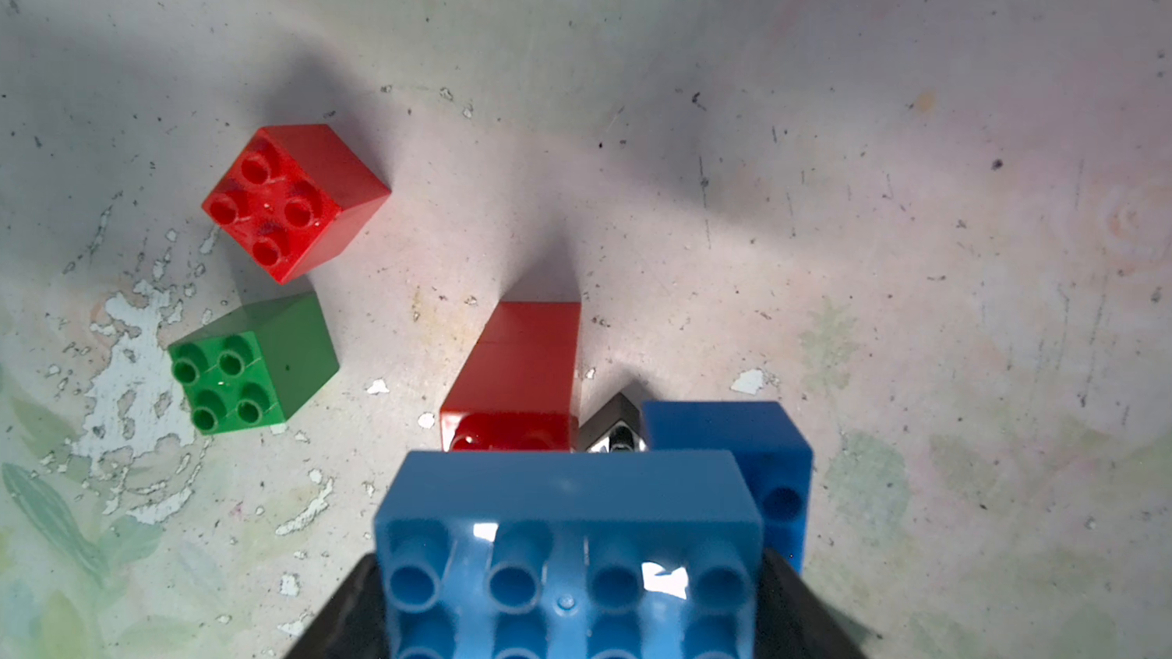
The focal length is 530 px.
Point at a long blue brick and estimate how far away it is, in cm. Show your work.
Location: (536, 551)
Endpoints: (383, 573), (757, 573)
Apparent size = 757 - 383 = 374 px
True size ≈ 5.6 cm
Distance = focal length × true size / apparent size = 530 × 5.6 / 374 = 7.9 cm
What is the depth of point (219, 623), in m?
0.254
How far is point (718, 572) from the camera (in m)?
0.080
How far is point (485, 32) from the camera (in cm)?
18.2
